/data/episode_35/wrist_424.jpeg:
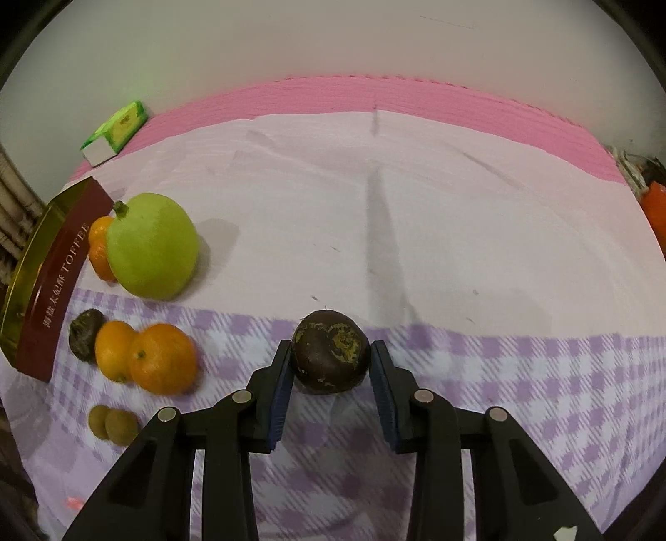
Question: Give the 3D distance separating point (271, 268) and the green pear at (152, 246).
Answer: They're about 72 mm apart.

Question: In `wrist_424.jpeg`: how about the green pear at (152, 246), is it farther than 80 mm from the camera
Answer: yes

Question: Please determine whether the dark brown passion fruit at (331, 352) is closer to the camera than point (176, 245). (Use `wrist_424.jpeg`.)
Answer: yes

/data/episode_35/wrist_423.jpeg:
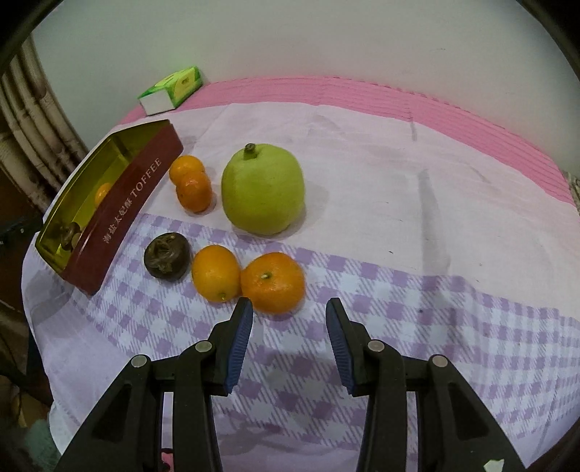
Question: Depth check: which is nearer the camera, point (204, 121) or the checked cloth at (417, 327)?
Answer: The checked cloth at (417, 327) is closest.

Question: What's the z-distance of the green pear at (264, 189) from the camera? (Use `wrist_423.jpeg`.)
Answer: I'd say 139 mm.

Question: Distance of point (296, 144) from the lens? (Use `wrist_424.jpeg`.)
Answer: About 212 mm from the camera.

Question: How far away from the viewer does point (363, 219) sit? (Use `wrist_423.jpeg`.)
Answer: Depth: 177 mm.

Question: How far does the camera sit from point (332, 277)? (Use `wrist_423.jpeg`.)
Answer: Its depth is about 156 mm.

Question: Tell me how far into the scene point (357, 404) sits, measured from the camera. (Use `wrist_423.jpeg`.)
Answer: The camera is 111 mm from point (357, 404).

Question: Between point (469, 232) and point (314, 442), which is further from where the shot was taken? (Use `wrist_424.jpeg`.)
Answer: point (469, 232)

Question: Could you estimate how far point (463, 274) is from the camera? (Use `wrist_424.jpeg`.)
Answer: It's 139 mm away.

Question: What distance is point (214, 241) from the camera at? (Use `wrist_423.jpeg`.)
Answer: Close to 181 mm.

